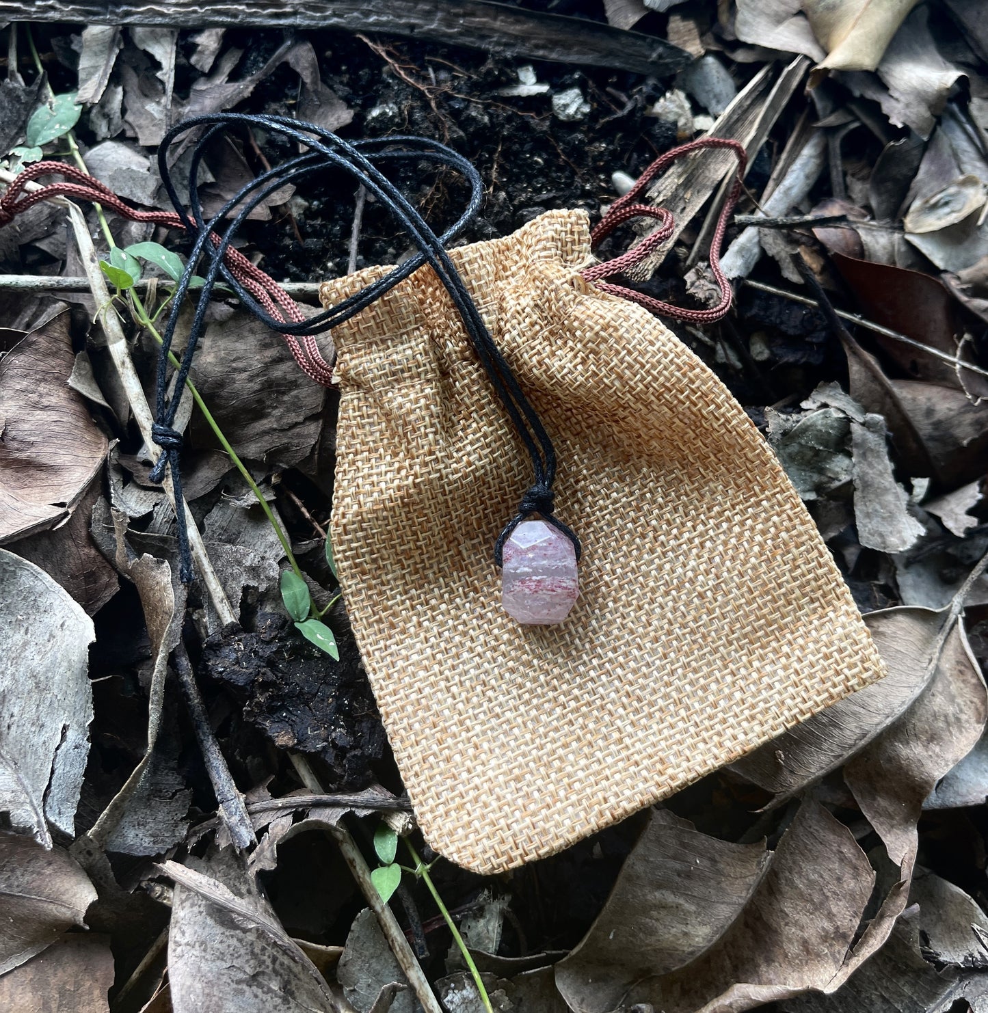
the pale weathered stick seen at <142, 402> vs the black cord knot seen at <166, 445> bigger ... the pale weathered stick
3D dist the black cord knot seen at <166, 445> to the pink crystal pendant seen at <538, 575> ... 7.6 cm
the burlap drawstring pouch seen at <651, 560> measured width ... 8.8 cm
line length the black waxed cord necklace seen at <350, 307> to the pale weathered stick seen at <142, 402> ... 5.3 cm
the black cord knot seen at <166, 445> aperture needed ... 0.6 cm
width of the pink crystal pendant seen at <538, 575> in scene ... 1.4 cm
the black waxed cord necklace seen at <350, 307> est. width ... 11.1 cm
